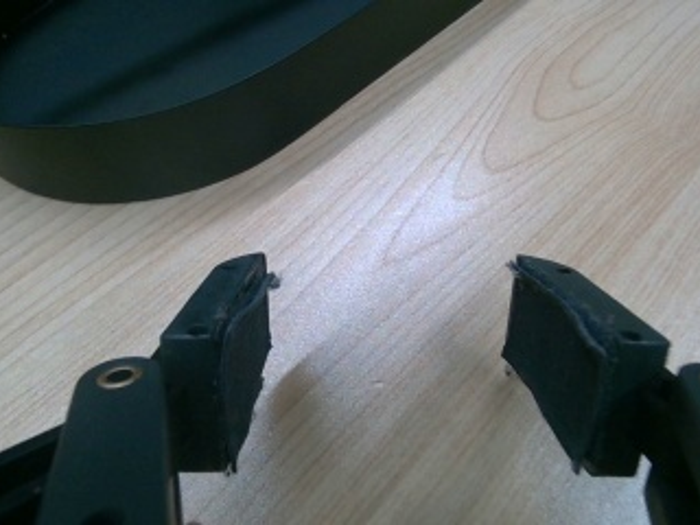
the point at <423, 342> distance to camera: 4.5 in
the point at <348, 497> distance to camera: 3.9 in
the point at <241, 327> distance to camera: 3.0 in
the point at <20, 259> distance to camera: 5.3 in
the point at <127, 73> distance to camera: 7.0 in
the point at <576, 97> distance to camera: 6.3 in
